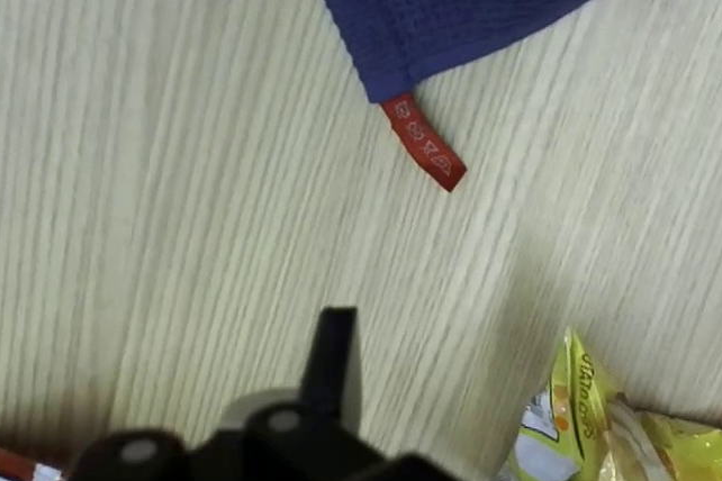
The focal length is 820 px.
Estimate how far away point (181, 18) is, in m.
0.295
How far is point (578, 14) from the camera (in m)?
0.292
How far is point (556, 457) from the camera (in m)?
0.286
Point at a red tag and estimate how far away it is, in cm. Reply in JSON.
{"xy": [442, 163], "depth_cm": 30.6}
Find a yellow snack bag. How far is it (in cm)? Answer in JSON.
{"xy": [602, 455], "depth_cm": 28.0}
